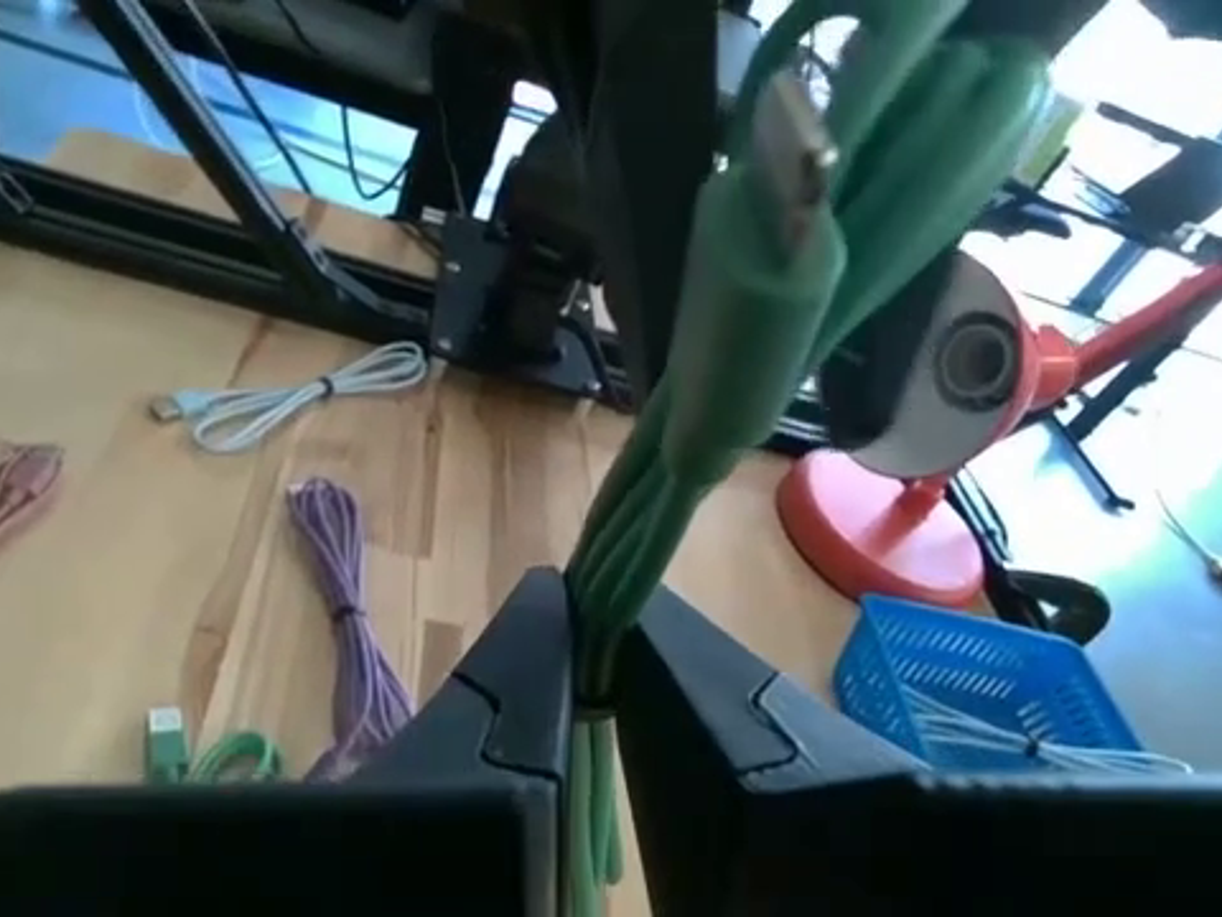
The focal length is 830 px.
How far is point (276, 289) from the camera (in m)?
0.549
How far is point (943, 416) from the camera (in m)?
0.457
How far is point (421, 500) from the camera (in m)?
0.473
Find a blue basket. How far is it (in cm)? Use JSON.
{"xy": [1009, 673], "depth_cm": 48.2}
